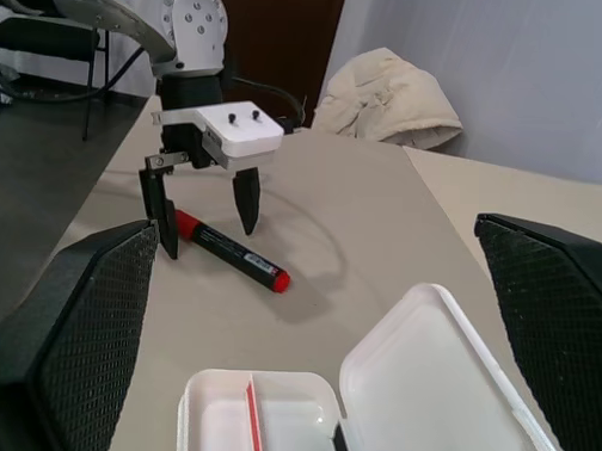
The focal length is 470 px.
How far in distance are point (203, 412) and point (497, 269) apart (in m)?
0.218

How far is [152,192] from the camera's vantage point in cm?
35.6

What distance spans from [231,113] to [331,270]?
0.537 feet

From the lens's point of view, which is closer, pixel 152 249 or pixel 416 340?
pixel 152 249

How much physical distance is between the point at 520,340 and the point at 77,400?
0.245 ft

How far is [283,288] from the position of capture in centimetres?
37.0

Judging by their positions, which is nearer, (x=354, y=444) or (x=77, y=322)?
(x=77, y=322)

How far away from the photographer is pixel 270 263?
0.379m

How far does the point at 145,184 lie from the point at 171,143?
0.038 metres

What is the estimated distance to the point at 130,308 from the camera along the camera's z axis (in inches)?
3.34

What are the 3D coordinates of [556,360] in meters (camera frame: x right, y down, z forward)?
(0.041, 0.022, 0.077)

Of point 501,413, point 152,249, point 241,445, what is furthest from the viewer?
point 241,445

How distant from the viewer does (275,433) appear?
0.262 metres

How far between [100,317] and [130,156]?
0.458 m

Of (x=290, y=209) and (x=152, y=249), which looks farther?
(x=290, y=209)

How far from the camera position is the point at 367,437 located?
0.835 ft

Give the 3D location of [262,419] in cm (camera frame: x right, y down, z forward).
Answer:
(-2.2, 10.9, 26.8)

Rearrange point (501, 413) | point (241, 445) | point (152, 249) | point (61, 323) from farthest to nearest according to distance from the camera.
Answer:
point (241, 445)
point (501, 413)
point (152, 249)
point (61, 323)

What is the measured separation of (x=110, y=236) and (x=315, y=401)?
227mm

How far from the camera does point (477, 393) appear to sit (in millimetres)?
200

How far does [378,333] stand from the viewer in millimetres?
263

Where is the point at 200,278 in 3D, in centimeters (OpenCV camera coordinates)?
(-7.9, 4.1, 36.6)

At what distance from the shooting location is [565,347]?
7.5 centimetres
